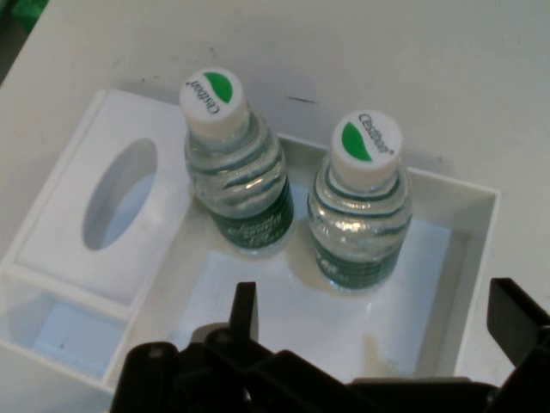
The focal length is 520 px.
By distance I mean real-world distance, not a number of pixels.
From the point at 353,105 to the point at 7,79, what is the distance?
1.146ft

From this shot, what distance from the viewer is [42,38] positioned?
0.548 meters

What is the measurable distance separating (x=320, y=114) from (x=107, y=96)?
0.182 meters

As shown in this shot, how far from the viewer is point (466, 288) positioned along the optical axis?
13.48 inches

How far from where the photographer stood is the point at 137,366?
0.116 metres

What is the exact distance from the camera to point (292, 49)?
50.0 centimetres

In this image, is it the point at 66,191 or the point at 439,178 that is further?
the point at 66,191

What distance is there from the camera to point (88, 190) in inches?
14.79

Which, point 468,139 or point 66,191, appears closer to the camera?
point 66,191

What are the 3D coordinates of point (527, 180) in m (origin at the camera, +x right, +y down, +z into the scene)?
(0.200, -0.020, 0.418)

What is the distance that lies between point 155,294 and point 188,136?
124mm

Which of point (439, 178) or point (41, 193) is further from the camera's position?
point (41, 193)

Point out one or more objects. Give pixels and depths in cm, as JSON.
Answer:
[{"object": "box floor", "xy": [429, 283], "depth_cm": 39.2}]

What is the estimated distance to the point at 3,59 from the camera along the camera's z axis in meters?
0.727

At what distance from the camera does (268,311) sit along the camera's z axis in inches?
15.69

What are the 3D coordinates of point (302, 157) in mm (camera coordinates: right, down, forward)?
(20, -36, 387)

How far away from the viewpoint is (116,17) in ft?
1.791

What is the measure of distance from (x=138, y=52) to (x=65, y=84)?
0.078 m
